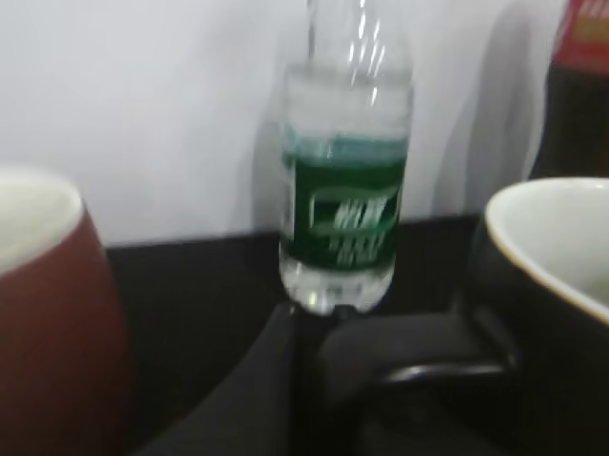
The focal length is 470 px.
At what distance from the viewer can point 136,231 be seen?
0.887ft

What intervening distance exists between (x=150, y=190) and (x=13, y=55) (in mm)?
90

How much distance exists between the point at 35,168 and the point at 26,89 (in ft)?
0.13

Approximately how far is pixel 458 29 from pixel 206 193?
0.18m

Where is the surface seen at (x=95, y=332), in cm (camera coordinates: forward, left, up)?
(12.8, 5.7, -3.3)

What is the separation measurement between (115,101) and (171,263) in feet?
0.29

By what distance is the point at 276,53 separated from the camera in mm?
252

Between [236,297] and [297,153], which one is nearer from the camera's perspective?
[297,153]

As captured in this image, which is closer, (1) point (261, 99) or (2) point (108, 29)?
(2) point (108, 29)

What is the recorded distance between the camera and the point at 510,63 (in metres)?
0.30

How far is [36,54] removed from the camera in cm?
22.4

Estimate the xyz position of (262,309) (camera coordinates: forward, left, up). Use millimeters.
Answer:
(219, 20, -46)

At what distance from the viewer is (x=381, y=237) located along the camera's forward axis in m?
0.20

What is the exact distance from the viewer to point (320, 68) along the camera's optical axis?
0.606 feet

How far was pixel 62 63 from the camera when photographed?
0.23m

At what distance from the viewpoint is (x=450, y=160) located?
0.31 meters

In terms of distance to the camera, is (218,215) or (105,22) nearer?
(105,22)

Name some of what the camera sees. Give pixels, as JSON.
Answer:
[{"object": "cup", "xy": [551, 285]}]
